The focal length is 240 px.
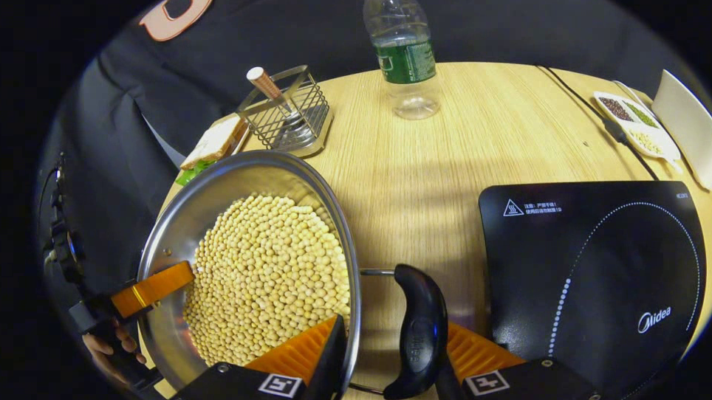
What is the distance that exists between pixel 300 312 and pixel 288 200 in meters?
0.107

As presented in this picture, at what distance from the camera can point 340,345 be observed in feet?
0.327

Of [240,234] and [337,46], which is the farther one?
[337,46]

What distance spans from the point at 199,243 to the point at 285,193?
0.118 m

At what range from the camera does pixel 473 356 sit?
0.071 metres

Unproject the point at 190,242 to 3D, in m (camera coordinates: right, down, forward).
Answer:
(-0.175, 0.045, 0.200)

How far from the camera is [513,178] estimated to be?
193 millimetres

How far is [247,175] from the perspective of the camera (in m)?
0.195

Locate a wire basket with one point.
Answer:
[291,119]

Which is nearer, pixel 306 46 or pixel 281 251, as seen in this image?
pixel 281 251

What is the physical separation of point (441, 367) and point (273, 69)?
21.69 inches

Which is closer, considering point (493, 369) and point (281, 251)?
point (493, 369)

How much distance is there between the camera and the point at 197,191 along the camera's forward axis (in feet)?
0.626

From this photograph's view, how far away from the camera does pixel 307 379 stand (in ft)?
0.212

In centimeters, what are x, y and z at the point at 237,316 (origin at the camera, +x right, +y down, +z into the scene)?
(-10.4, 10.8, 15.9)

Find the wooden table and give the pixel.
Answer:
(416, 182)

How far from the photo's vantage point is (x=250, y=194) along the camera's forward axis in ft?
0.702

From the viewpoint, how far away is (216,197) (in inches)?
8.14

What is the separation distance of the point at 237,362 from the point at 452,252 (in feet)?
0.726

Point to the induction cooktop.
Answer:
(594,277)

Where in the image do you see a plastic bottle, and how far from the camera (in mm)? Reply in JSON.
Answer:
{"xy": [401, 45], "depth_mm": 185}
